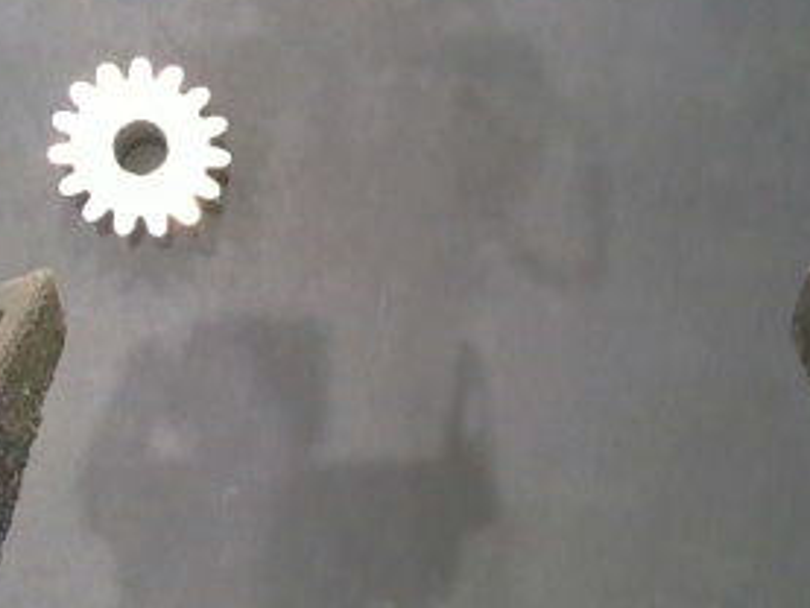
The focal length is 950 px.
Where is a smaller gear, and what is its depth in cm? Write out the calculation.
Position in the image: (141, 156)
Edges: (51, 147), (220, 147)
Size in the image = 220 - 51 = 169 px
Physical size: about 4.7 cm
Distance from the camera = focal length * physical size / size in the image = 950 * 4.7 / 169 = 26.4 cm
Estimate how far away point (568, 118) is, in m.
0.315
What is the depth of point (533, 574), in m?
0.320
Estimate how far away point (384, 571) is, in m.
0.313
